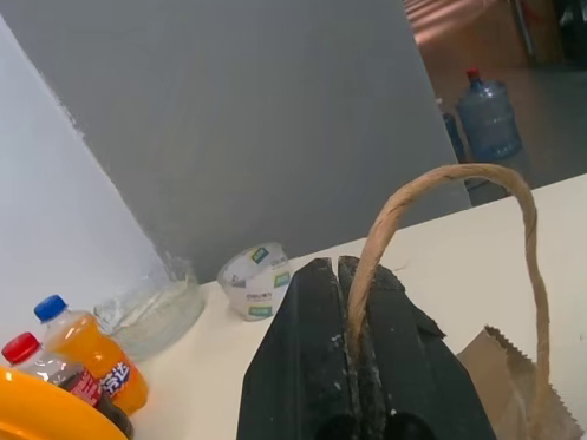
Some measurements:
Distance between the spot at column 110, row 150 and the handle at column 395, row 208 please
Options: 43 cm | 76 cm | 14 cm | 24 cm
76 cm
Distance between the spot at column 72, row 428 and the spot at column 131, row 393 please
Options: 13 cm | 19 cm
19 cm
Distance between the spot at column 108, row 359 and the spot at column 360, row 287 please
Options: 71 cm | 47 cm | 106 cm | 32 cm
47 cm
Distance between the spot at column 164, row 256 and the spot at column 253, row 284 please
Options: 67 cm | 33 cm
33 cm
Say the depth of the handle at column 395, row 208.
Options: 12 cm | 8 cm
8 cm
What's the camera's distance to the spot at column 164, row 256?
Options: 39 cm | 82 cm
82 cm
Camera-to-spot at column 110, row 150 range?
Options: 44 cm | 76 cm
76 cm
